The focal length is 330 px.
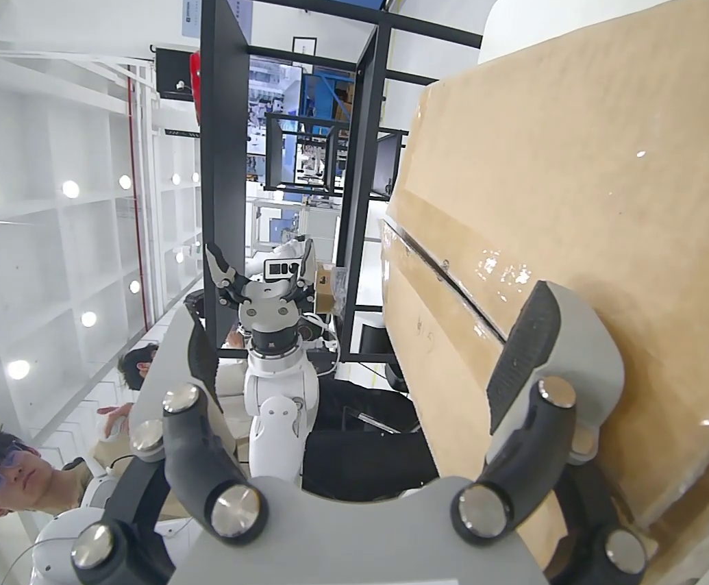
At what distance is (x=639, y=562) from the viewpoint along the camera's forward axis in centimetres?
5.9

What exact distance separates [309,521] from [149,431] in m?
0.04

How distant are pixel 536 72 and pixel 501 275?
0.309 ft

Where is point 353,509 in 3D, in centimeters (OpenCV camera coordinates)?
(0.0, 4.0, 6.3)

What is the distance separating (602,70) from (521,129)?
36 millimetres

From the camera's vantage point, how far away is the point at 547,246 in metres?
0.12

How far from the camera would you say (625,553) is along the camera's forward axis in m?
0.06

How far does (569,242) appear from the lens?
0.11 meters

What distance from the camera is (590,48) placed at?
107mm

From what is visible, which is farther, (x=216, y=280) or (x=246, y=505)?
(x=216, y=280)

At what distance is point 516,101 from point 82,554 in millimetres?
200

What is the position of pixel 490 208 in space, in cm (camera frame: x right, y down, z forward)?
(6.6, -3.9, 15.6)

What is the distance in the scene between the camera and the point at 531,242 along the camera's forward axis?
127 millimetres

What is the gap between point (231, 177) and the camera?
77.6 cm

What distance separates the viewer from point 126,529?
0.07 meters

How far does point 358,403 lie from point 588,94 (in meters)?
1.17

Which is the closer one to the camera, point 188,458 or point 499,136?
point 188,458

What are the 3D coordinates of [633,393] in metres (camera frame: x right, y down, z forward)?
(0.083, 0.031, 0.092)

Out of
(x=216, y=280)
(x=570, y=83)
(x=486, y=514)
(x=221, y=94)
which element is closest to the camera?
(x=486, y=514)

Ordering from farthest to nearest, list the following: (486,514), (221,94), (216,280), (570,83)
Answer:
(221,94) → (216,280) → (570,83) → (486,514)

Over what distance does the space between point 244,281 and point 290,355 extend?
118mm

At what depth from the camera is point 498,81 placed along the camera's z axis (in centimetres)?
15.5

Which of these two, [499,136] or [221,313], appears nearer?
[499,136]
